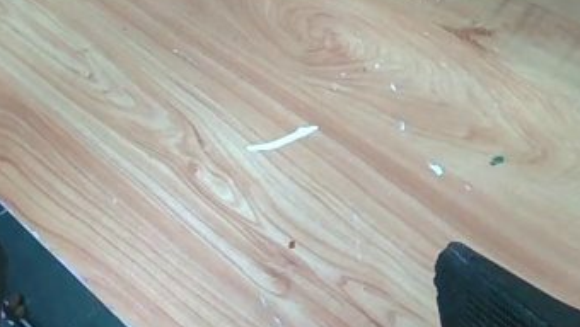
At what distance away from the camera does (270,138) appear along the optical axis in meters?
0.345

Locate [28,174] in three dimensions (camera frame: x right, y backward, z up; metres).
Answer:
(-0.134, -0.368, -0.006)

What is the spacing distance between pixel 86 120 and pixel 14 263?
0.081 metres

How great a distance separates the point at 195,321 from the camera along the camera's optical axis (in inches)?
12.32

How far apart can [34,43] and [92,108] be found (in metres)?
0.065

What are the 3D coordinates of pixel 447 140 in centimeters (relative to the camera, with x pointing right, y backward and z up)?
(6.8, -32.4, 1.0)

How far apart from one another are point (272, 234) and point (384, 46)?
4.16 inches

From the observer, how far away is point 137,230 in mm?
339

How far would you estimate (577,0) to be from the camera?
0.270 meters

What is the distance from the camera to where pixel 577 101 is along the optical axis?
1.044 ft

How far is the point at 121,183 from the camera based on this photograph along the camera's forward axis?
1.156 ft

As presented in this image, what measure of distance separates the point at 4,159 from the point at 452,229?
229 millimetres

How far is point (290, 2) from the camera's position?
1.238 feet

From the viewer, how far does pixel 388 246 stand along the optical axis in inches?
12.16

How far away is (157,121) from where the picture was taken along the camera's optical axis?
36.4 cm

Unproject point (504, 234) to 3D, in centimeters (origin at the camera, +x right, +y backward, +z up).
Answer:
(8.5, -30.0, -2.8)
